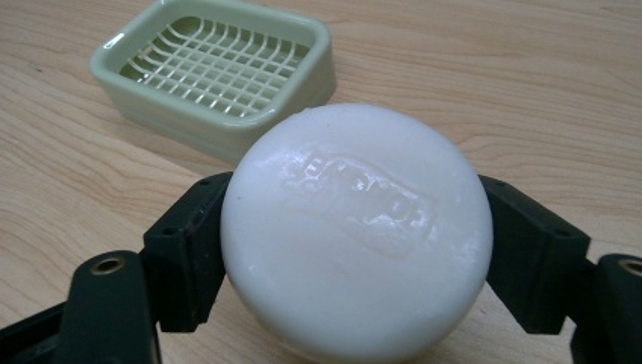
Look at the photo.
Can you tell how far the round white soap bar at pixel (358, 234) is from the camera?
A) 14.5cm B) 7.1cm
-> B) 7.1cm
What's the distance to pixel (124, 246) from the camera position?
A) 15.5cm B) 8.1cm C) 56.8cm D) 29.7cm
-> A) 15.5cm
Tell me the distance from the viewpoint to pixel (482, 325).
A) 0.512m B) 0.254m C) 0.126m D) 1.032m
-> C) 0.126m
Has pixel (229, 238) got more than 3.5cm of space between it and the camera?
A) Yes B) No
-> A) Yes
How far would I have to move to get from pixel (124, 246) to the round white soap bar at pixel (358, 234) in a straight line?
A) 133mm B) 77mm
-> A) 133mm
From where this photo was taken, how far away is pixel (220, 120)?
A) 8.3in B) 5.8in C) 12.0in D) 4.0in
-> B) 5.8in
